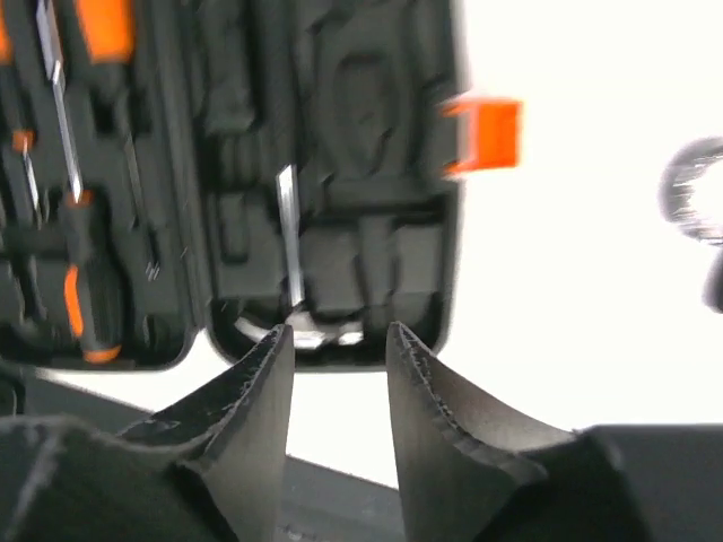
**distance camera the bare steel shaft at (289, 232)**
The photo places the bare steel shaft at (289, 232) at a depth of 27.6cm.

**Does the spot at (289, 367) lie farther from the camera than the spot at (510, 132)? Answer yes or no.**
No.

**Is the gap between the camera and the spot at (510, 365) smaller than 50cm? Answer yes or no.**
Yes.

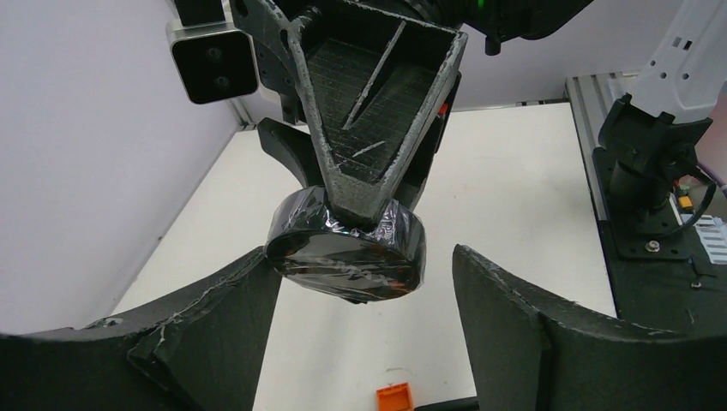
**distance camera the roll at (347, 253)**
The photo places the roll at (347, 253) at a depth of 12.2cm.

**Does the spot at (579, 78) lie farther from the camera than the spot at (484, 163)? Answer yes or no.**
Yes.

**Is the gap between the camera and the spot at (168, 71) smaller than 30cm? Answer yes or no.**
No.

